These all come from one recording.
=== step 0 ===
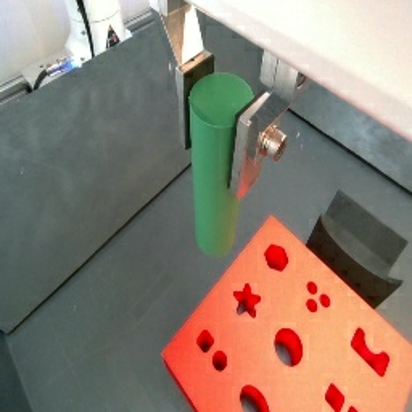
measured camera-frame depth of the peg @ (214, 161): 13.5 cm.
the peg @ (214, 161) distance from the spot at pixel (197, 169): 1.7 cm.
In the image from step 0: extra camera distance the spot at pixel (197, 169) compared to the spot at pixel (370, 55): 8.8 cm.
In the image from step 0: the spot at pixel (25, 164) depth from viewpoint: 35.9 cm.
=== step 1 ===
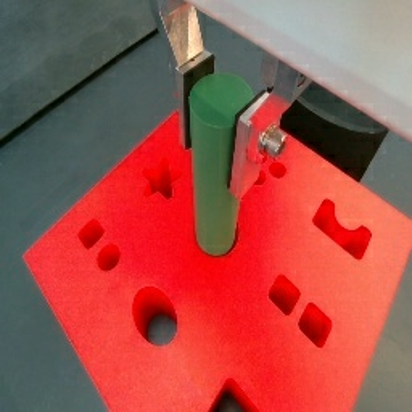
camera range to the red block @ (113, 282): 18.8 cm.
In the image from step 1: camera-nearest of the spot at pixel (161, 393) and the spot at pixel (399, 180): The spot at pixel (161, 393).
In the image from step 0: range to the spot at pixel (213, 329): 32.2 cm.
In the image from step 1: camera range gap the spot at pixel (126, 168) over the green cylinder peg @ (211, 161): 10.8 cm.
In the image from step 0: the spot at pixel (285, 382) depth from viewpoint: 29.4 cm.
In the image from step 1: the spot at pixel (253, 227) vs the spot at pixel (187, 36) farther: The spot at pixel (253, 227).
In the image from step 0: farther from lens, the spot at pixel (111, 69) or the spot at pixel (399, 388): The spot at pixel (111, 69).
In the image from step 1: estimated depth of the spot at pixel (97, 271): 19.3 cm.
